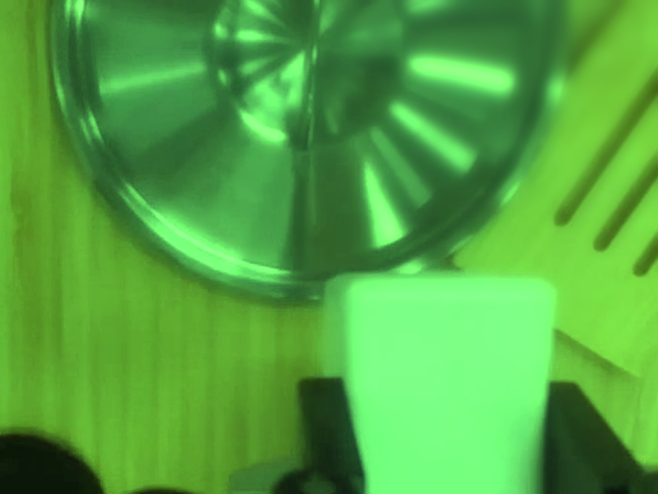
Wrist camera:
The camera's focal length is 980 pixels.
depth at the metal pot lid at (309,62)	23.9 cm.
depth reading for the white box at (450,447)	15.6 cm.
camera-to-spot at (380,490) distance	15.5 cm.
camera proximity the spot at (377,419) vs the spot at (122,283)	The spot at (377,419).
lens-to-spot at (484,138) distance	24.2 cm.
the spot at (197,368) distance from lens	25.2 cm.
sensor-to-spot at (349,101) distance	24.1 cm.
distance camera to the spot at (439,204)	24.5 cm.
